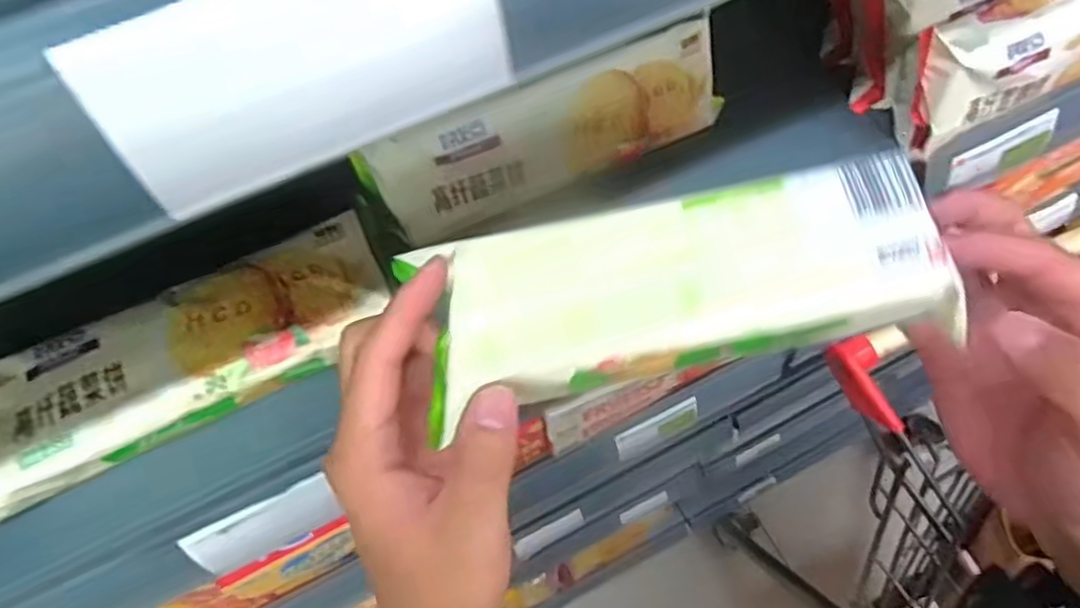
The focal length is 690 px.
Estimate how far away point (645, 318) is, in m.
0.24
